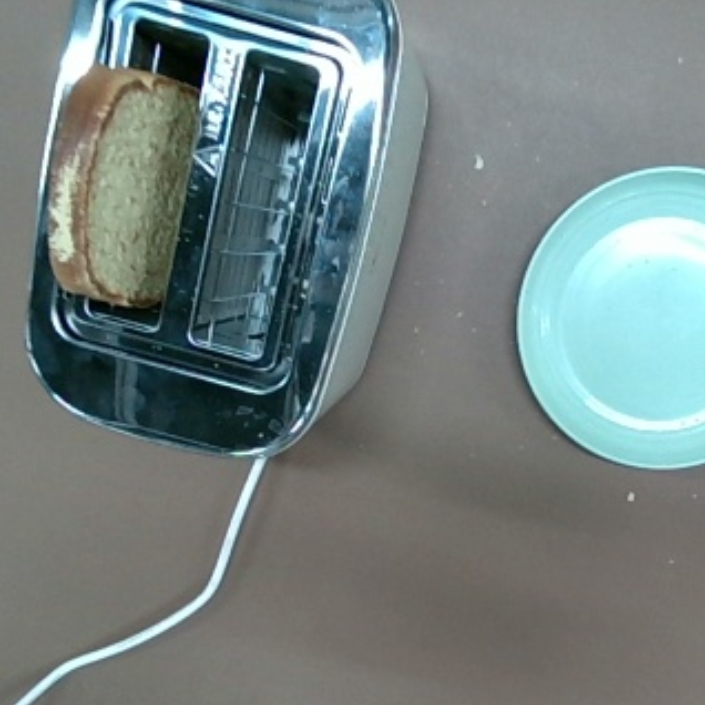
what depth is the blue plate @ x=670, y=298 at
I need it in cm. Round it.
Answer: Approximately 58 cm.
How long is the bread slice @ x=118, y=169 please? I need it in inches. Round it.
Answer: I make the bread slice @ x=118, y=169 about 4 in.
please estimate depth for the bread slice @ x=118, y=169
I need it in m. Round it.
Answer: 0.37 m.
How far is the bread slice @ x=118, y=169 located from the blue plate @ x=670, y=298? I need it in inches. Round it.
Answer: Straight line: 14 in.
